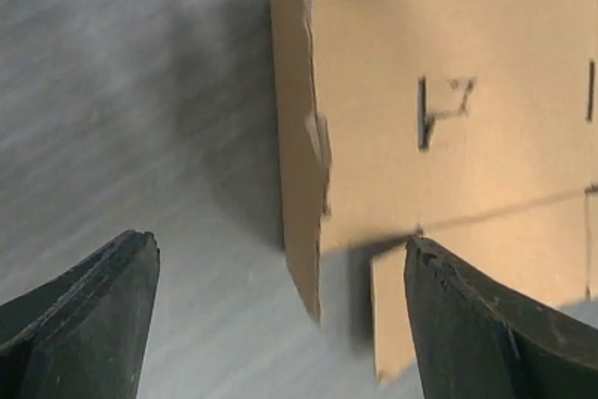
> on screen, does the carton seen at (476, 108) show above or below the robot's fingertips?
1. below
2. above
2
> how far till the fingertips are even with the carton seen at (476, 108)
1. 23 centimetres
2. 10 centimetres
2
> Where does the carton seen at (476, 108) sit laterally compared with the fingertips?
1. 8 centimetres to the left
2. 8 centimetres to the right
2
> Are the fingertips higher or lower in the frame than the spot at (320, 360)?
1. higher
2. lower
1
